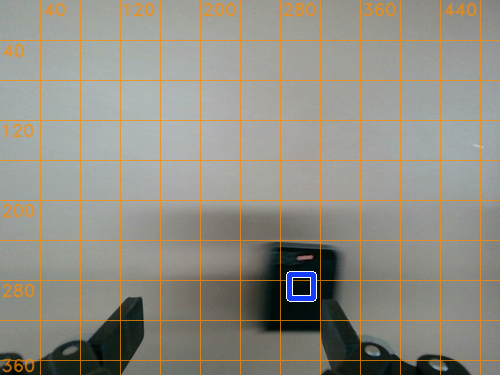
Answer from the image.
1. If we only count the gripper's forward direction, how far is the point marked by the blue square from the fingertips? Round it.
~4 in
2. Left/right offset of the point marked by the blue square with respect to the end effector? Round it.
2 in right
